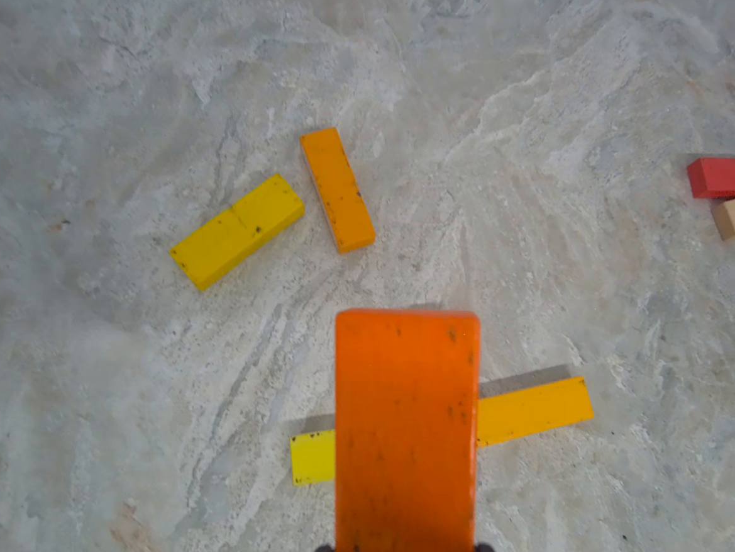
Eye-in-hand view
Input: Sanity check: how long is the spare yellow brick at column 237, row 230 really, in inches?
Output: ~3.5 inches.
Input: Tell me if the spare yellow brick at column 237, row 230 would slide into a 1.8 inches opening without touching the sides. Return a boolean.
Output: True
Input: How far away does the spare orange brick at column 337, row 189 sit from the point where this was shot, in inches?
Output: ~12.0 inches.
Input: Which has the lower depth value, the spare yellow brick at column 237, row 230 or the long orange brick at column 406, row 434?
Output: The long orange brick.
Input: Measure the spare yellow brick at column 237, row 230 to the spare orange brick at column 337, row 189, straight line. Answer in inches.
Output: ~2.9 inches.
